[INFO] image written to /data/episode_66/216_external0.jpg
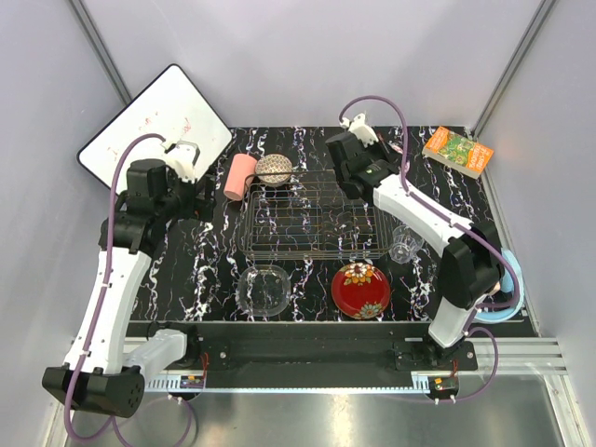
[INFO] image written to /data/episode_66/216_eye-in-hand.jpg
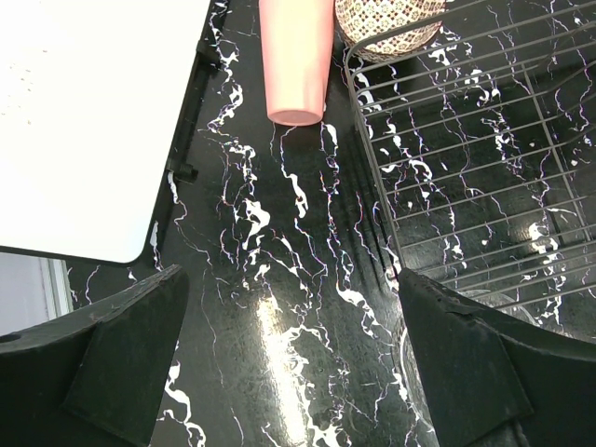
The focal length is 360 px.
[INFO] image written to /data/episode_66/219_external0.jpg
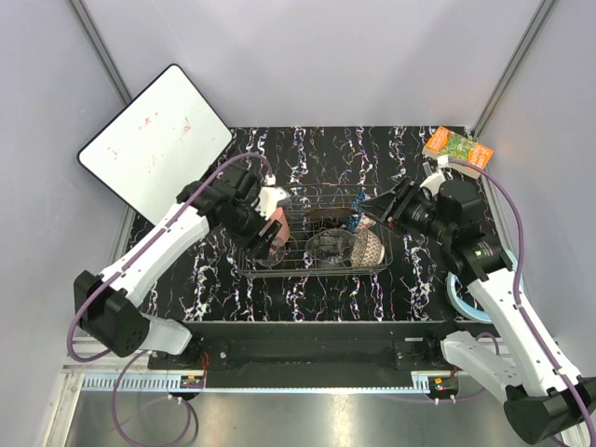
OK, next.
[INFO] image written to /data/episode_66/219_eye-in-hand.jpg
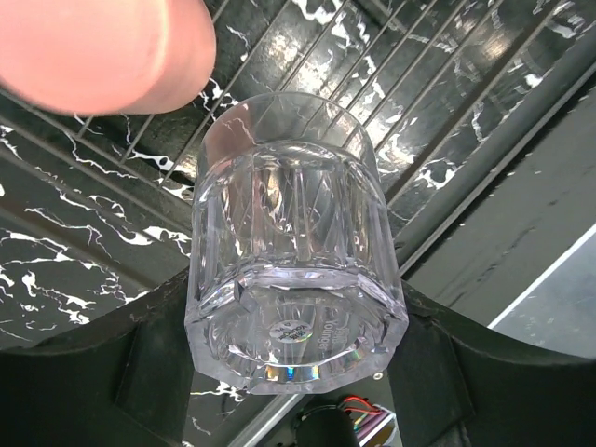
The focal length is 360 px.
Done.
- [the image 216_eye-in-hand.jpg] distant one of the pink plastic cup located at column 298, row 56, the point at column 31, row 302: the point at column 31, row 302
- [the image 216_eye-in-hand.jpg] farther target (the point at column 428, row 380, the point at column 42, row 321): the point at column 42, row 321
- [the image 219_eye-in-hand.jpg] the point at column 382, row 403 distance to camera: 414 mm
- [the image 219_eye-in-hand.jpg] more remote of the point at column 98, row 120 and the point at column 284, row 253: the point at column 98, row 120
